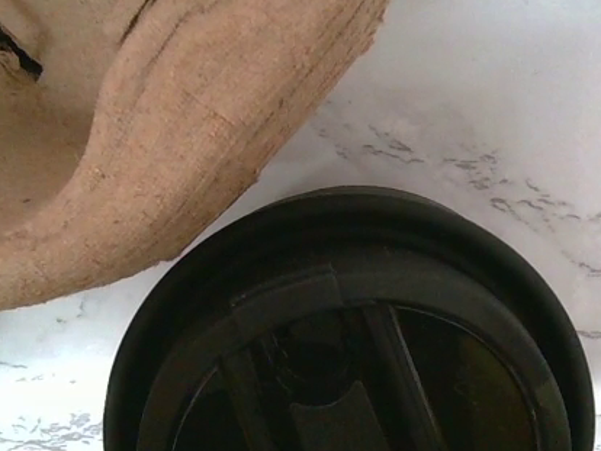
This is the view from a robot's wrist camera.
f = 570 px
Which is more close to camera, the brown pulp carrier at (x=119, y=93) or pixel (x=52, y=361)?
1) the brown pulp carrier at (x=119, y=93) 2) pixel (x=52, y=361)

1

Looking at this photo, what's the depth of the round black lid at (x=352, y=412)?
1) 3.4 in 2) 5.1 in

1

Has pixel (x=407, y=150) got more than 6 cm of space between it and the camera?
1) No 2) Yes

2

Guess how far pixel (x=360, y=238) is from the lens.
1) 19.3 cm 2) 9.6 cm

2

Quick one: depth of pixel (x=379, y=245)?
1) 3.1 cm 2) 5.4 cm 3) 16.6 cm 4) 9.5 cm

4

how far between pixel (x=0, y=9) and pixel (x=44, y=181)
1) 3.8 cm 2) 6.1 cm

1

